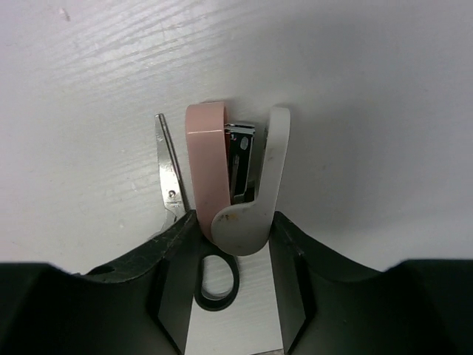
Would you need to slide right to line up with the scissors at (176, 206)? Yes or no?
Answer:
no
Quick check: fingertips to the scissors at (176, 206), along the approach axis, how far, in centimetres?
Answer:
0.5 centimeters
